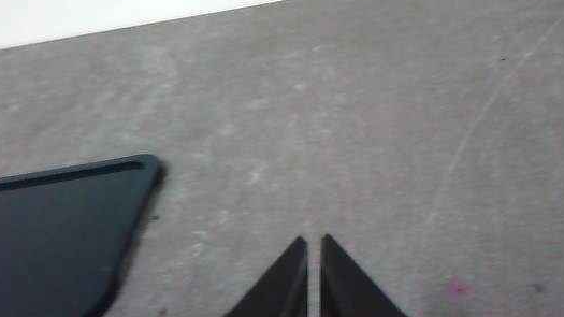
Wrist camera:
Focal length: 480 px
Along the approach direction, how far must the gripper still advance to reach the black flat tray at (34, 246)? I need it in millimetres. 175 mm
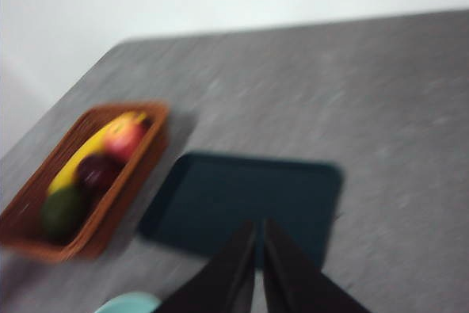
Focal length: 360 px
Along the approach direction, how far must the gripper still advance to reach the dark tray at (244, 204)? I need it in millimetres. 311 mm
